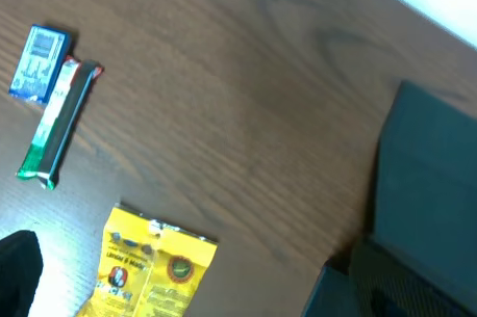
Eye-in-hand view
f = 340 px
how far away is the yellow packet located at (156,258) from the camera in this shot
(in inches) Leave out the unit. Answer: 13.3
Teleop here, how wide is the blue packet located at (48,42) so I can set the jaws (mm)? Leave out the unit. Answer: 39
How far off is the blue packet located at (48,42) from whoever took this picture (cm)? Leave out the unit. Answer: 34.5
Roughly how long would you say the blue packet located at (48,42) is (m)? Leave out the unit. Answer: 0.078
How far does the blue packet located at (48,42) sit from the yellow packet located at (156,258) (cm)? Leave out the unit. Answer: 24.6
